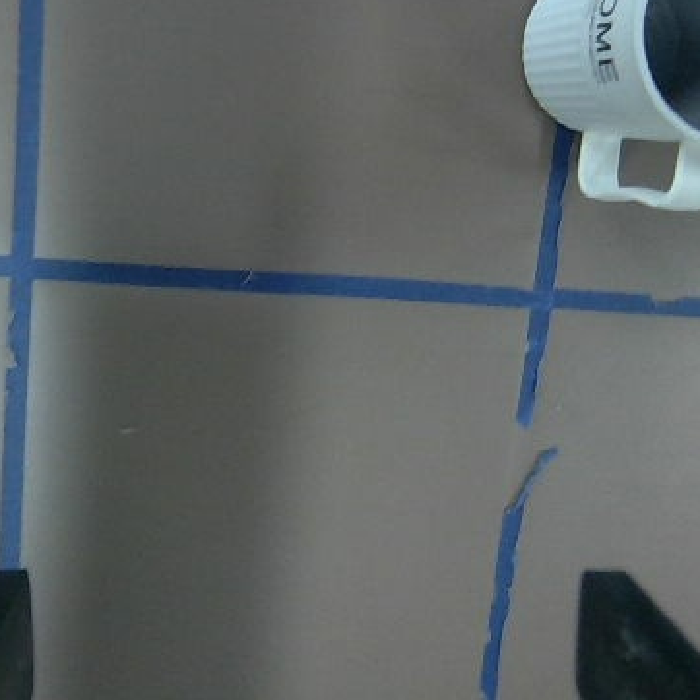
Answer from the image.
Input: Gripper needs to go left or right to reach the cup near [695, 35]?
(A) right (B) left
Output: A
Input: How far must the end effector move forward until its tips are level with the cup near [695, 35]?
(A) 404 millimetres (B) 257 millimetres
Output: B
